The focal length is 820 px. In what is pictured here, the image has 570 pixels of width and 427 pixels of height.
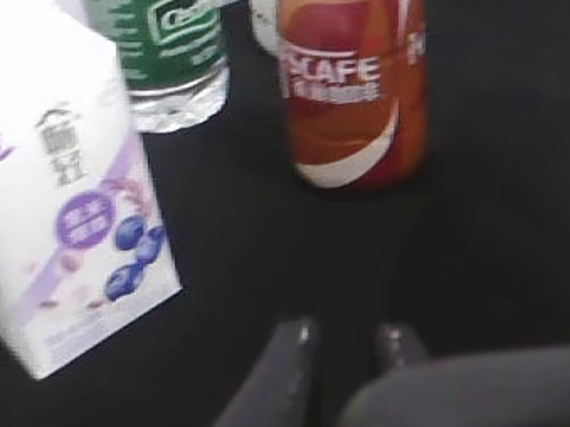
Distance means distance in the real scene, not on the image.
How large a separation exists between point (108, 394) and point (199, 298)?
0.05 meters

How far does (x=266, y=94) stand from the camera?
0.41 meters

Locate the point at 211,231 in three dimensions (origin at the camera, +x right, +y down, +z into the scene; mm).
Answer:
(-28, 7, 316)

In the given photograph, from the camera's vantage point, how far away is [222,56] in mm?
397

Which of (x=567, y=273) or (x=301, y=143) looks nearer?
(x=567, y=273)

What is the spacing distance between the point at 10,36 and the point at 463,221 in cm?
16.8

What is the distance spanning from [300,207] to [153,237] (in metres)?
0.07

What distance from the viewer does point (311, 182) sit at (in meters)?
0.33

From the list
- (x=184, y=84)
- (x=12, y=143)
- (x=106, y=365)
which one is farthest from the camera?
(x=184, y=84)

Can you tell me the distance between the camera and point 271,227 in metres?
0.31

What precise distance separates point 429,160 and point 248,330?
0.12 meters

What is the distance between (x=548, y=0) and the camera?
0.46 m

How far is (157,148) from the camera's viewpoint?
14.71 inches

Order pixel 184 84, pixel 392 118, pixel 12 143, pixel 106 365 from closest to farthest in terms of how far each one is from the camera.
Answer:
pixel 12 143 → pixel 106 365 → pixel 392 118 → pixel 184 84

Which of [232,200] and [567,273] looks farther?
[232,200]

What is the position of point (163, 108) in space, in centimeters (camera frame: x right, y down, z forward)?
(-5.5, -4.8, 38.0)

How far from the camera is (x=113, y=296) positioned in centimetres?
26.8

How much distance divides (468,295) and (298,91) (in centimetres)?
9.9

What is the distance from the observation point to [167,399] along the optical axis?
25.2cm

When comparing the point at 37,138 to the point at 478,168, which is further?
the point at 478,168

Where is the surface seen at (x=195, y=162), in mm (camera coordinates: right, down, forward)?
(-39, -22, 359)

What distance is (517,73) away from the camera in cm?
39.3

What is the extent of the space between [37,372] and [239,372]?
0.06 metres
